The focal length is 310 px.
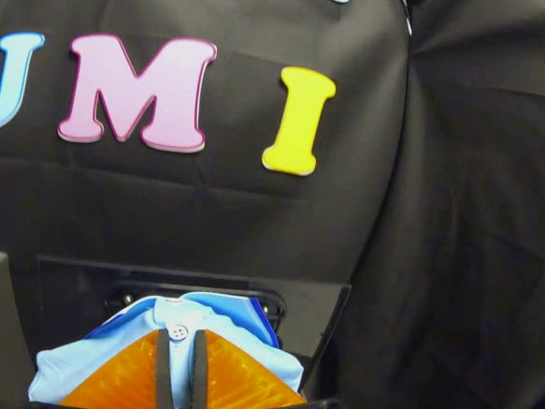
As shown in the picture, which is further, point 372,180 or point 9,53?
point 372,180

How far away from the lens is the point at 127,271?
28.8 centimetres

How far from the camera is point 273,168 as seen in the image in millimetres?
784

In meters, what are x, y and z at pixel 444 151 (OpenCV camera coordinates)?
(0.515, -0.169, 0.779)

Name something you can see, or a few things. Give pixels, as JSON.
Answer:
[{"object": "light blue shirt", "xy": [77, 367]}]

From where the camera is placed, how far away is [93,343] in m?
0.120

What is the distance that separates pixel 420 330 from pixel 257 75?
0.889 m

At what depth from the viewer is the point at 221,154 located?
72.7 cm

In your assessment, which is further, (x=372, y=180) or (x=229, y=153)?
(x=372, y=180)

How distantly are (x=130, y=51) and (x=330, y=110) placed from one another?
21.41 inches

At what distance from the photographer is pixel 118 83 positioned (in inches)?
23.44

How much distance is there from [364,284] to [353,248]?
0.457 ft

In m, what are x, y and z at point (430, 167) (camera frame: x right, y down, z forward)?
(0.477, -0.118, 0.816)

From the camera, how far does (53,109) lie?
55.0 cm

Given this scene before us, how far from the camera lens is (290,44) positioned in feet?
2.352

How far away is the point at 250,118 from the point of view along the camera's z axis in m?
0.729

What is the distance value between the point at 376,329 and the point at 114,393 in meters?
0.932

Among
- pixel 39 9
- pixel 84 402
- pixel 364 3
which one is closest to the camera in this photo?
pixel 84 402
